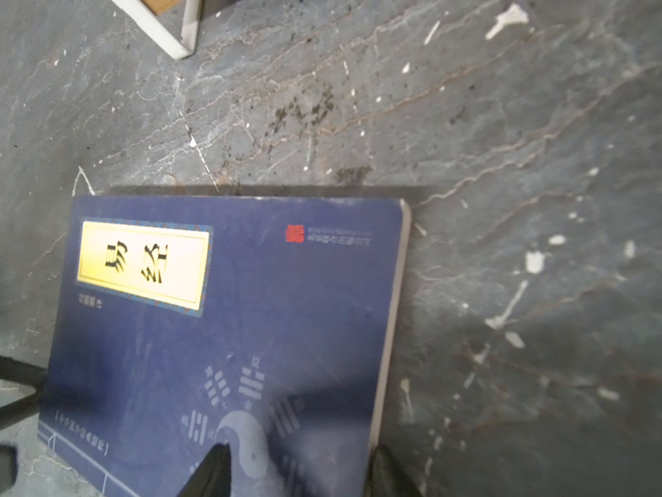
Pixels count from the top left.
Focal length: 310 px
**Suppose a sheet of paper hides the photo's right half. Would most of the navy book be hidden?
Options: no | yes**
no

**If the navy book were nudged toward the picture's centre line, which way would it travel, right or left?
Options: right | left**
right

